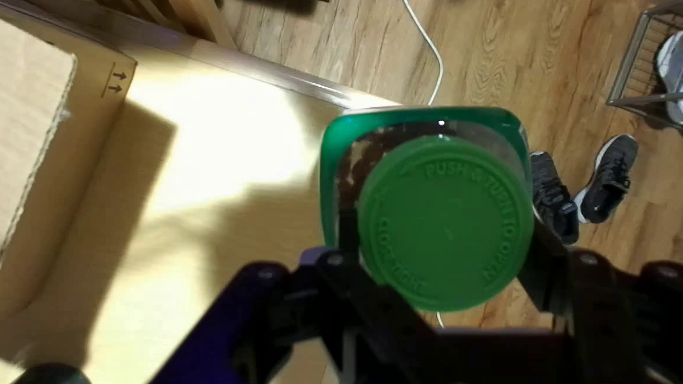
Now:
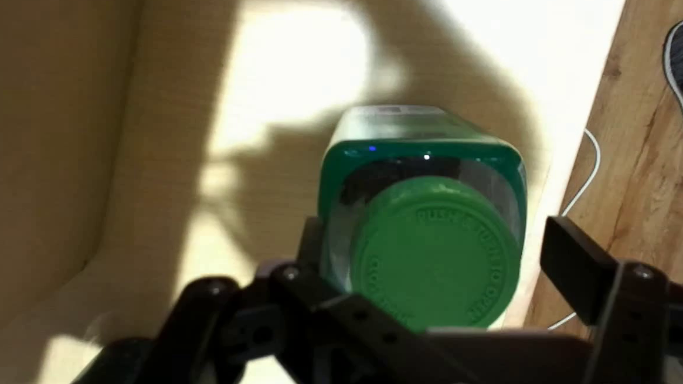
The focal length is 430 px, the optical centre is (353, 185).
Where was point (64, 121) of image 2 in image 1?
[45, 215]
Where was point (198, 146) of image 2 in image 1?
[126, 230]
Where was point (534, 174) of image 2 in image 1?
hidden
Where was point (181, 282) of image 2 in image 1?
[97, 323]
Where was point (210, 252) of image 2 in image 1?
[122, 303]
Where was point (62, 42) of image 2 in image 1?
[56, 176]
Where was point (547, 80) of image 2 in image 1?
hidden
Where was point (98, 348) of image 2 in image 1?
[21, 370]
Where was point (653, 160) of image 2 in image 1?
hidden
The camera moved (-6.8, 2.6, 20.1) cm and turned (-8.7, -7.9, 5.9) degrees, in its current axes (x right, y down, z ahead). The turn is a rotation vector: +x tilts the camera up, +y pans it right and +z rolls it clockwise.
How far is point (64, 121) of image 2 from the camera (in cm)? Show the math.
Match in image 1: (45, 215)
Lens distortion: small
Corrected for the turn = (45, 215) rotated by (8.7, 7.9, -5.9) degrees = (129, 176)
Disparity in x = 129 − 64 = 65 px
Pixels from centre = 129 − 353 = -224 px
Depth = (focal length × move right − pixels from centre × move ahead) / disparity = (430 × (-6.8) − (-224) × 20.1) / 65 = (-2924 − (-4502.4)) / 65 = 1578.4 / 65 = 24.3 cm
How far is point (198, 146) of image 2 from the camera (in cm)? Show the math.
Match in image 1: (126, 230)
Lens distortion: small
Corrected for the turn = (126, 230) rotated by (8.7, 7.9, -5.9) degrees = (201, 182)
Disparity in y = 182 − 146 = 36 px
Pixels from centre = 182 − 185 = -3 px
Depth = (focal length × move down − pixels from centre × move ahead) / disparity = (430 × 2.6 − (-3) × 20.1) / 36 = (1118 − (-60.3)) / 36 = 1178.3 / 36 = 32.7 cm
